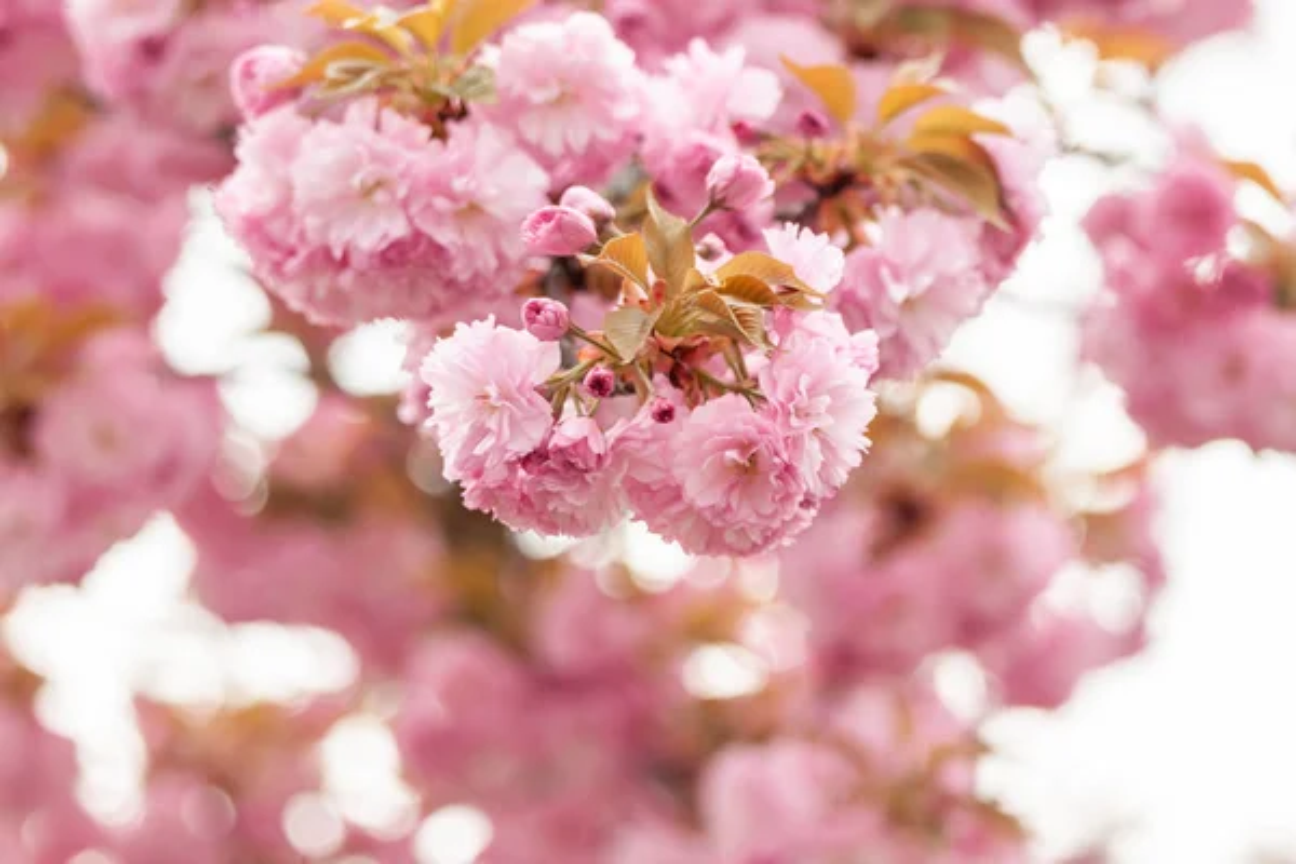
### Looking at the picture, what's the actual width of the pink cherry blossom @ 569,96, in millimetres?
52 millimetres

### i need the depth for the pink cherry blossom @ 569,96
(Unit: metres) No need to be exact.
0.75 metres

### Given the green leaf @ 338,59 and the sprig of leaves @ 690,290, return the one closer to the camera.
the sprig of leaves

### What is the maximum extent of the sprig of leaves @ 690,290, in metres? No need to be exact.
0.06 metres

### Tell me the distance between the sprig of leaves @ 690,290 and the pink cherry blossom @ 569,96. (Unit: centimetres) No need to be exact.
13 centimetres

